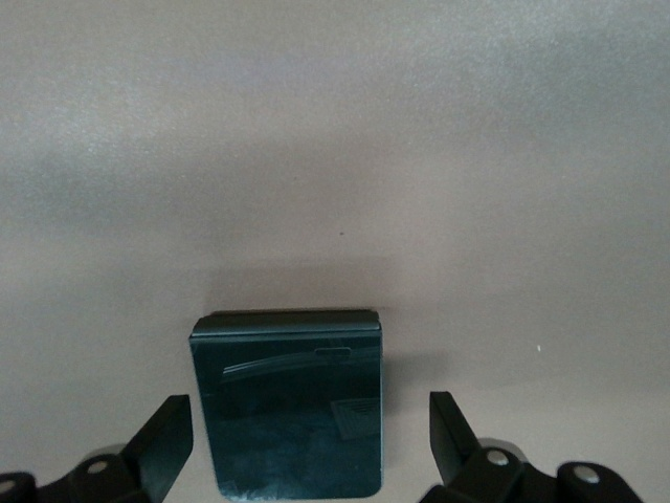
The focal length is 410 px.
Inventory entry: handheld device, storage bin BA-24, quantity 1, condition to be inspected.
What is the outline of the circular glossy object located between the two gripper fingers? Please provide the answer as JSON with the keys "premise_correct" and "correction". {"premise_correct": false, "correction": "The glossy object is not circular; it is roughly rectangular with rounded corners."}
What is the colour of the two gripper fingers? Black
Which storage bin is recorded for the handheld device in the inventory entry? BA-24
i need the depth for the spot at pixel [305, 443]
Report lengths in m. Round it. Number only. 0.16
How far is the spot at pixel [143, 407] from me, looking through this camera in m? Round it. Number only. 0.18
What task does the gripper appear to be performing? Approaching an object to grasp it
